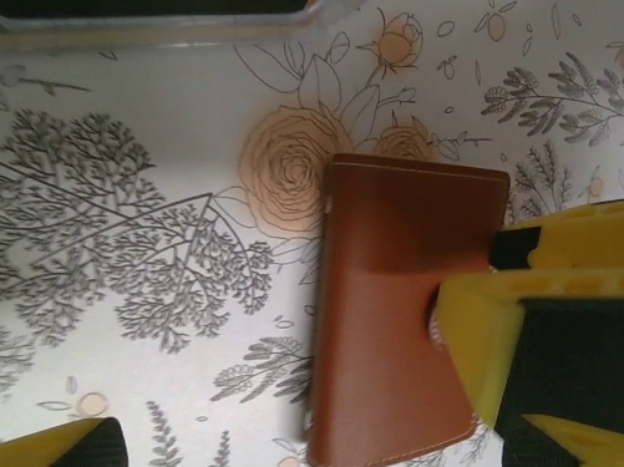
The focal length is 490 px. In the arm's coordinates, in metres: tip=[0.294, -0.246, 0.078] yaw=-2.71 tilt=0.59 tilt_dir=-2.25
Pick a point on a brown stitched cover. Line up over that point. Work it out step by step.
Brown stitched cover: at (409, 223)
Where the gripper would land: (204, 340)
Gap right in the picture ≈ 0.064 m
Gap up in the picture ≈ 0.033 m
Picture right, in the arm's axes = (cos(yaw), sin(yaw)) = (cos(-2.71), sin(-2.71)) = (-0.908, -0.418)
Picture up, in the arm's axes = (-sin(yaw), cos(yaw)) = (0.418, -0.908)
Move = gap right · picture right + gap up · picture up = 0.064 · (-0.908, -0.418) + 0.033 · (0.418, -0.908) = (-0.044, -0.057) m
Target = tip + move = (0.294, -0.246) + (-0.044, -0.057) = (0.250, -0.303) m
Length of the move = √((-0.044)² + (-0.057)²) = 0.072 m
Lined up to begin with (within 0.02 m)? 0.072 ≥ 0.02, so no
